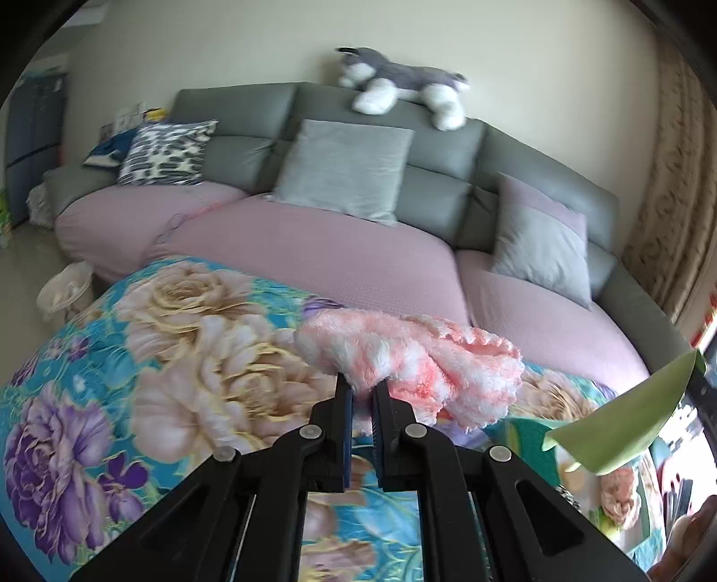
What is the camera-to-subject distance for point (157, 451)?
0.614 ft

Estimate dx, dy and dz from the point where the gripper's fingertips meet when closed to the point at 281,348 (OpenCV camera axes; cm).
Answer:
(-9.5, 1.6, 20.6)

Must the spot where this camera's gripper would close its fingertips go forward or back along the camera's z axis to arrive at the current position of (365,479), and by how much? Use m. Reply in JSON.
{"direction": "forward", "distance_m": 0.096}

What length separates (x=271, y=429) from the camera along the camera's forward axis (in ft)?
0.814

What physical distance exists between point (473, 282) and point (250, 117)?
1113 mm

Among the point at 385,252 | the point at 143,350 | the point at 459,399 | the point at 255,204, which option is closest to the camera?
the point at 459,399

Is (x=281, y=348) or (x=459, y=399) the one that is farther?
(x=281, y=348)

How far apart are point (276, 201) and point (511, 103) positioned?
114.2 centimetres

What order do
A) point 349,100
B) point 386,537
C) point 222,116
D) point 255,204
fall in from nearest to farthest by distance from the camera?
point 386,537, point 255,204, point 349,100, point 222,116

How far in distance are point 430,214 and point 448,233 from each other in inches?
3.74

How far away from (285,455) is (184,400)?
243mm

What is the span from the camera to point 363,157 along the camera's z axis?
0.777m

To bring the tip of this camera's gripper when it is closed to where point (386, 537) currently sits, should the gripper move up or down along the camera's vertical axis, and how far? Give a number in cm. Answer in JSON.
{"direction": "down", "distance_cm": 16.9}

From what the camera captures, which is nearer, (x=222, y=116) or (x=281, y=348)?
(x=281, y=348)

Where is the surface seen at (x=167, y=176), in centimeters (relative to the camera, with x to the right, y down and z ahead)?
(-73.1, -50.7, 78.5)

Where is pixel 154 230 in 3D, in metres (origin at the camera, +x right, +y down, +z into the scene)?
(-0.541, -0.207, 0.568)

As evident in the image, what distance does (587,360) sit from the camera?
46.6cm

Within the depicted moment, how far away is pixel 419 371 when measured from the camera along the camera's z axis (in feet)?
0.391

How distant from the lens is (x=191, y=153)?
33.20 inches

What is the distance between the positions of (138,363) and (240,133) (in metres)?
1.112

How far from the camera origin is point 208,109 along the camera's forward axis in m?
0.922

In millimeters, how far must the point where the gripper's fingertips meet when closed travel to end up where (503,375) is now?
82

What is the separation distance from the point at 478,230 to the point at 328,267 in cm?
64.2

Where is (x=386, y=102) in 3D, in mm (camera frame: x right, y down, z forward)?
(110, -760, 807)

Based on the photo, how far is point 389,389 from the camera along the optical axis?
11.5 centimetres

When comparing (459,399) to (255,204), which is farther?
(255,204)

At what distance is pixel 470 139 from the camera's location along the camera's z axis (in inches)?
33.70
